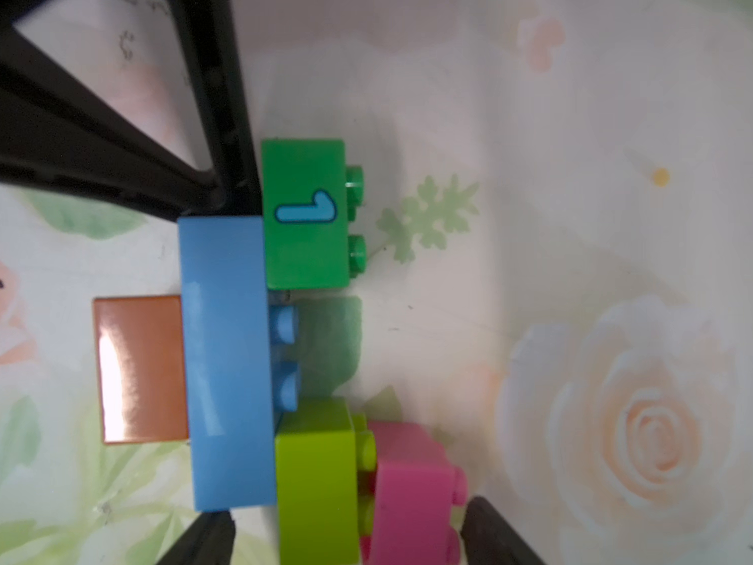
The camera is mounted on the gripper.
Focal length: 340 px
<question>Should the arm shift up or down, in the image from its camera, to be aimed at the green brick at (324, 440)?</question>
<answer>up</answer>
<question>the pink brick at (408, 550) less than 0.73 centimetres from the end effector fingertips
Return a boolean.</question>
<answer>false</answer>
